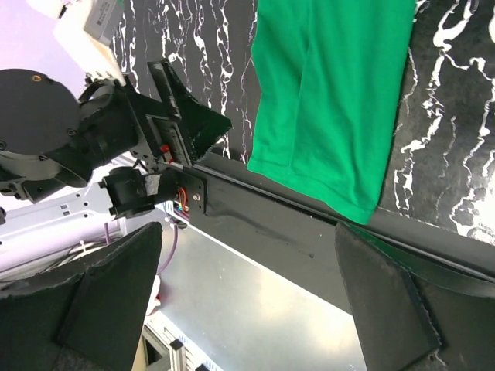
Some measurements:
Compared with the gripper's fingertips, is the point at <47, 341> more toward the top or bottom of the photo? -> Bottom
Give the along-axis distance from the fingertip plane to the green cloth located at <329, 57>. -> ~24cm
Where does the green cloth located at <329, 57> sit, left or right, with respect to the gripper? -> Right
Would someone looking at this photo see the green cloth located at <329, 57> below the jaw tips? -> No
